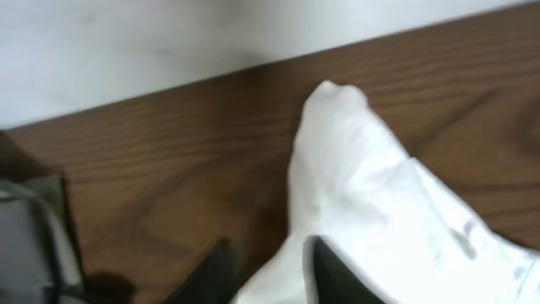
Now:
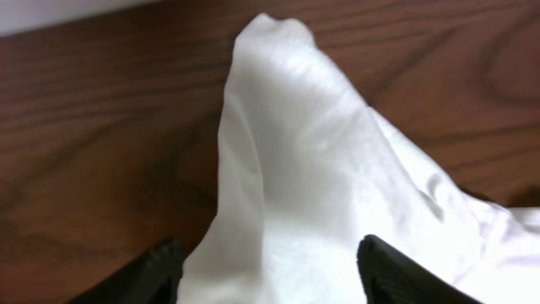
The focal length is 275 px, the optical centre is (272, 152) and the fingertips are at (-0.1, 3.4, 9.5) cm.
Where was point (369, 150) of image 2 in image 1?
[410, 195]
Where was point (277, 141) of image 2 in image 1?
[334, 182]
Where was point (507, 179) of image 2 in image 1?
out of view
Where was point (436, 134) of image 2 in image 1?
[476, 183]
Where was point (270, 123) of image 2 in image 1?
[329, 168]
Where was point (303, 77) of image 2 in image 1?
[356, 133]
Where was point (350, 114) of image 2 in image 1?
[394, 164]
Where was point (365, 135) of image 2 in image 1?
[407, 183]
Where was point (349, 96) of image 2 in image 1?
[394, 149]
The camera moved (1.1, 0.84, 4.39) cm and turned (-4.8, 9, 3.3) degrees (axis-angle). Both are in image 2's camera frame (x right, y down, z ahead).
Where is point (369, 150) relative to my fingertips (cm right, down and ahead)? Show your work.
Same point in image 1: (410, 195)
Lens distortion: small
Without the rotation = (410, 195) rotated by (4.8, -9, -3.3) degrees = (360, 163)
Shift in y = 163 − 150 = 13 px
Pixels from centre = 163 − 152 = 11 px
Depth = (focal length × move down − pixels from centre × move ahead) ÷ shift = (275 × 0.84 − 11 × 4.39) ÷ 13 = (231 − 48.29) ÷ 13 = 182.71 ÷ 13 = 14.1 cm
Right of the camera = (x − centre x) × depth ÷ focal length = (369 − 272) × 14.1 ÷ 275 = 5.0 cm
Down from the camera = (y − centre y) × depth ÷ focal length = (150 − 152) × 14.1 ÷ 275 = -0.1 cm
Offset = (right, down, depth) − fingertips = (5.0, -0.1, 14.1) − (-0.1, 3.4, 9.5) = (5.1, -3.5, 4.6) cm
Would the fingertips close on that exact spot? no
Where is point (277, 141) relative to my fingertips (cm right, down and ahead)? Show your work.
Same point in image 1: (334, 182)
Lens distortion: small
Without the rotation = (334, 182) rotated by (4.8, -9, -3.3) degrees = (291, 156)
Shift in y = 156 − 141 = 15 px
Pixels from centre = 156 − 152 = 4 px
Depth = (focal length × move down − pixels from centre × move ahead) ÷ shift = (275 × 0.84 − 4 × 4.39) ÷ 15 = (231 − 17.56) ÷ 15 = 213.44 ÷ 15 = 14.2 cm
Right of the camera = (x − centre x) × depth ÷ focal length = (277 − 272) × 14.2 ÷ 275 = 0.3 cm
Down from the camera = (y − centre y) × depth ÷ focal length = (141 − 152) × 14.2 ÷ 275 = -0.6 cm
Offset = (right, down, depth) − fingertips = (0.3, -0.6, 14.2) − (-0.1, 3.4, 9.5) = (0.4, -4.0, 4.7) cm
Would the fingertips close on that exact spot? no
